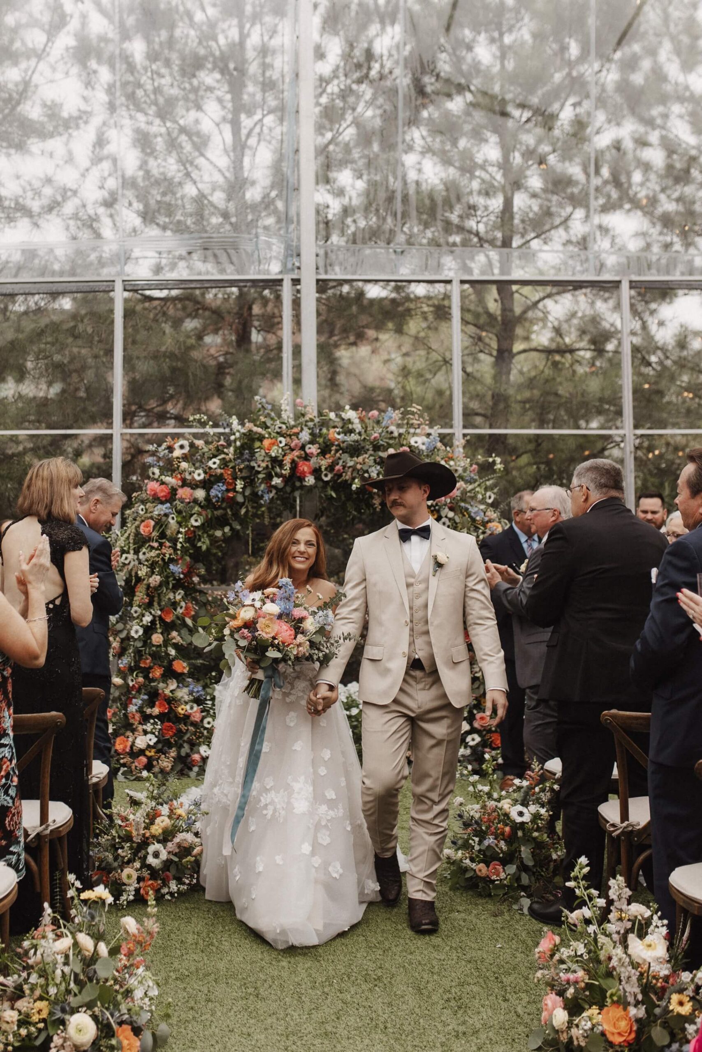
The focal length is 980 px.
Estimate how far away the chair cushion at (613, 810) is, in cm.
411.3
